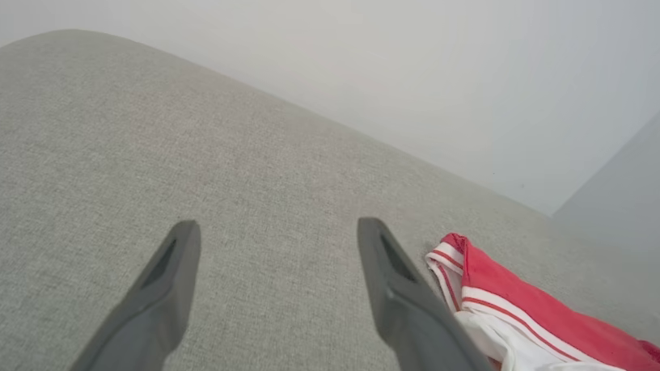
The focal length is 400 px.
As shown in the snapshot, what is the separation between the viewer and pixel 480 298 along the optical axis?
0.951 ft

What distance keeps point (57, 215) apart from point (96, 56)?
0.245 meters

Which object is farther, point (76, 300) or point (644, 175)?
point (644, 175)

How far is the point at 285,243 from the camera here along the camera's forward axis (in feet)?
0.919

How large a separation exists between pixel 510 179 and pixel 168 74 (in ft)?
2.185

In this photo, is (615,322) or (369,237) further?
(615,322)

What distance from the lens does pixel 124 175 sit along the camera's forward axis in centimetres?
26.6

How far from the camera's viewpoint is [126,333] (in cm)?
6.8

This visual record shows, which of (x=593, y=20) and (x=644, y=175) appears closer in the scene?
(x=593, y=20)

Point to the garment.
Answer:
(544,337)

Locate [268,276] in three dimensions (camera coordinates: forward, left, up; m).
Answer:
(0.252, 0.040, -0.059)

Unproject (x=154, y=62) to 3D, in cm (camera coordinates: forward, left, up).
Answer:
(43.6, 20.0, 14.2)

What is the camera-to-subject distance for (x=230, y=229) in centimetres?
26.8

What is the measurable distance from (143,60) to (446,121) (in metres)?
0.526

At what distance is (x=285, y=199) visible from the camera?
0.317 metres

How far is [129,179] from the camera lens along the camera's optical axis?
26.5 cm

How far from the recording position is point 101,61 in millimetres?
386

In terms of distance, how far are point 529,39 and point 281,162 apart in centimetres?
51.9
